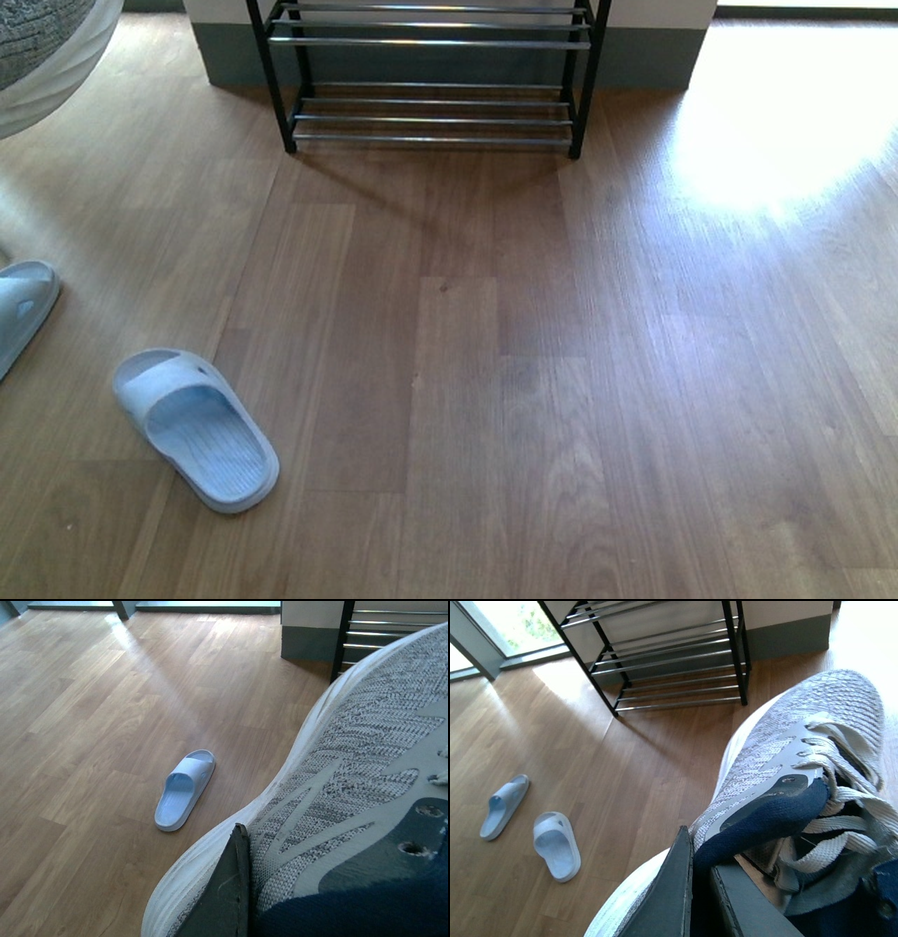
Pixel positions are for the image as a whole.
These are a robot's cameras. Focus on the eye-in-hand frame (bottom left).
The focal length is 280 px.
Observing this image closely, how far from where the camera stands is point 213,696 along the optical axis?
36.56 inches

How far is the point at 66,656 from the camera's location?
1.276 metres

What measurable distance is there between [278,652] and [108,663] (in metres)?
0.705

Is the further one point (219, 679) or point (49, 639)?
point (49, 639)

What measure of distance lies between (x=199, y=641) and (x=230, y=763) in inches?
27.38

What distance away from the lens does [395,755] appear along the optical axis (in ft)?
0.292

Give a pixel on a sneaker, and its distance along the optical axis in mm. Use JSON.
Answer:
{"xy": [350, 762], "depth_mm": 97}

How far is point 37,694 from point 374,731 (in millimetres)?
1320

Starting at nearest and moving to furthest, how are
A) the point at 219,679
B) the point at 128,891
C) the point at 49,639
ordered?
the point at 128,891 → the point at 219,679 → the point at 49,639

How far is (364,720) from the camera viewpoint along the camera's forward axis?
4.44 inches

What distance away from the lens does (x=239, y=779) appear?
27.46 inches

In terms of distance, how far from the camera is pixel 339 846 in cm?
6.8

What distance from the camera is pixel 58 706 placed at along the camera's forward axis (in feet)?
3.404

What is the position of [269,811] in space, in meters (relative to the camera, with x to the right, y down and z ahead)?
(0.016, 0.014, 0.098)

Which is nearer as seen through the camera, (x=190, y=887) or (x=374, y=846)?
(x=374, y=846)

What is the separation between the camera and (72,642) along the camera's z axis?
1.360m

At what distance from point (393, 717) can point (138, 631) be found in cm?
147.0

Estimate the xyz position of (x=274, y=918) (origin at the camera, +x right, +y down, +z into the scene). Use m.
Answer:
(0.012, 0.033, 0.063)
